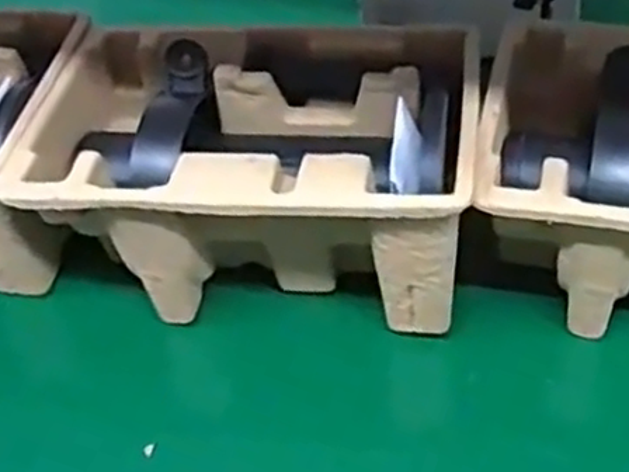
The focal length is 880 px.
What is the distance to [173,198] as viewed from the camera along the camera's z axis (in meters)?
0.41

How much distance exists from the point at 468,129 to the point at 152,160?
157 millimetres

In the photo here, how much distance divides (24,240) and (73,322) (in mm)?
80

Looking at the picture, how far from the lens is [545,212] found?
0.38 meters

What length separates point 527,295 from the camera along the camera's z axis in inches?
19.33

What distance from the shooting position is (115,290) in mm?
555

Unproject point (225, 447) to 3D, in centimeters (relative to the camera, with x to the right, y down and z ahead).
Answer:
(-5.1, 12.2, 53.6)

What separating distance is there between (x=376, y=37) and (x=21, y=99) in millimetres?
193

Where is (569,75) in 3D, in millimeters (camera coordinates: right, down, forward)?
(139, -87, 465)

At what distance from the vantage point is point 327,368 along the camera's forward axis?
1.734ft

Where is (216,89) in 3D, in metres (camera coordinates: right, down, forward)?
(-0.051, -0.079, 0.470)

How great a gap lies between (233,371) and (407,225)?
185 millimetres

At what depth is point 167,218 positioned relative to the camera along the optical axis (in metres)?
0.42

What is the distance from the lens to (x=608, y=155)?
40.7 cm

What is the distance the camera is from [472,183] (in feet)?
1.28

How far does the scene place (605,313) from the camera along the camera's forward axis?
0.45m

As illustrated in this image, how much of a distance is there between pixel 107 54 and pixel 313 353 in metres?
0.21

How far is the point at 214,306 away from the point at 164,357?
43 millimetres
